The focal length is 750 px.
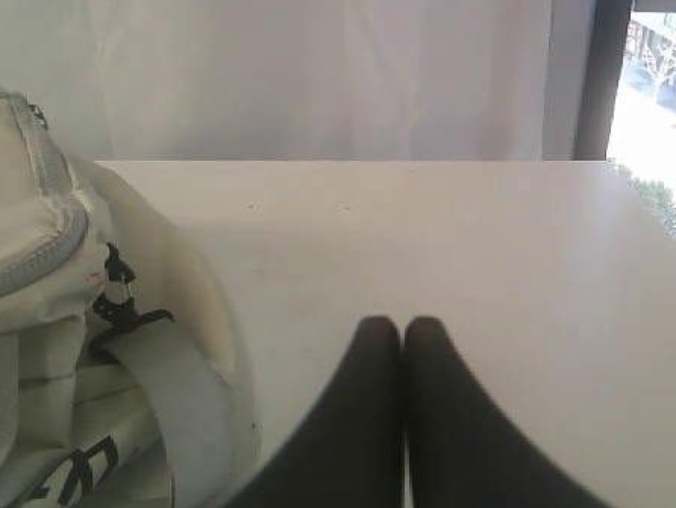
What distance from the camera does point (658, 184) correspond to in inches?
51.06

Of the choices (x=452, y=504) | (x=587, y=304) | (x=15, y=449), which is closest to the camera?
(x=452, y=504)

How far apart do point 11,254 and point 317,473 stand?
33.6 cm

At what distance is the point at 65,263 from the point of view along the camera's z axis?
0.38 meters

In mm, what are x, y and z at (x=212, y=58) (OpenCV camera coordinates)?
(-126, -197, 749)

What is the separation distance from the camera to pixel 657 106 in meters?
1.21

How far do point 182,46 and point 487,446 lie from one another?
0.72 metres

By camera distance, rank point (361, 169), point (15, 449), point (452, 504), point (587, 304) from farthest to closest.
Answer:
1. point (361, 169)
2. point (587, 304)
3. point (15, 449)
4. point (452, 504)

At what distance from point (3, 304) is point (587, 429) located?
30.5cm

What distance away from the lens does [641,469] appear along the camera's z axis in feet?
1.28

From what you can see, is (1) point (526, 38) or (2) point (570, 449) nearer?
(2) point (570, 449)

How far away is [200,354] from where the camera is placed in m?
0.45

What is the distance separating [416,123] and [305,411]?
0.45 metres

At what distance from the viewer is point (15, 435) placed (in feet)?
1.19

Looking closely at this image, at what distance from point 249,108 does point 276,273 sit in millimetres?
276

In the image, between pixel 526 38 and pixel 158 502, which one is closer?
pixel 158 502

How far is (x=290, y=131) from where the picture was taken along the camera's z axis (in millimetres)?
793

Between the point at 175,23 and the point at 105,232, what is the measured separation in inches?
14.56

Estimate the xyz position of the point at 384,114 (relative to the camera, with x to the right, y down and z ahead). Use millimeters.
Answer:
(50, -150, 793)

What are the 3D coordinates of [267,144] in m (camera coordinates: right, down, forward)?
(-0.075, -0.117, 0.798)

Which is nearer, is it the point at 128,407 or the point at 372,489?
the point at 372,489

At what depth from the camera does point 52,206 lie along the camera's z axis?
0.42 metres

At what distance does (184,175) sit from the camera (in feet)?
2.38
